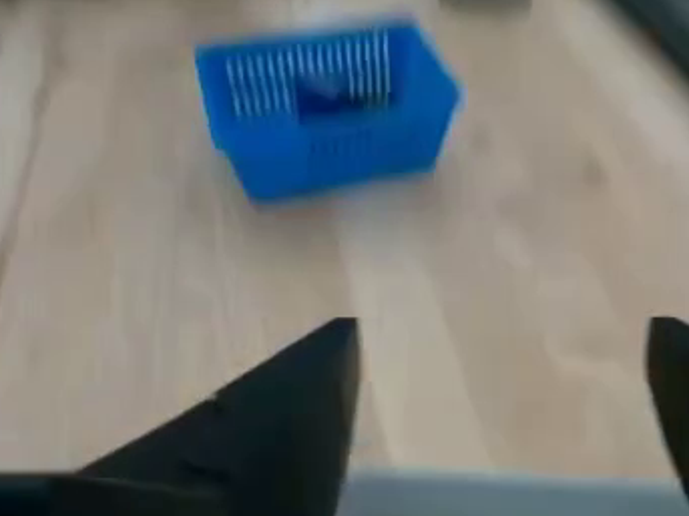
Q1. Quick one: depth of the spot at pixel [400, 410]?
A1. about 12.5 inches

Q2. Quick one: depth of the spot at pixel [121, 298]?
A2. about 15.0 inches

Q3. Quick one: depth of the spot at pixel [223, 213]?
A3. about 16.6 inches

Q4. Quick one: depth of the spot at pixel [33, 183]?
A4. about 17.8 inches

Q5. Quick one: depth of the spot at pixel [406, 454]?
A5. about 11.9 inches

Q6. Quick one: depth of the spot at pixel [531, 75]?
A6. about 20.1 inches

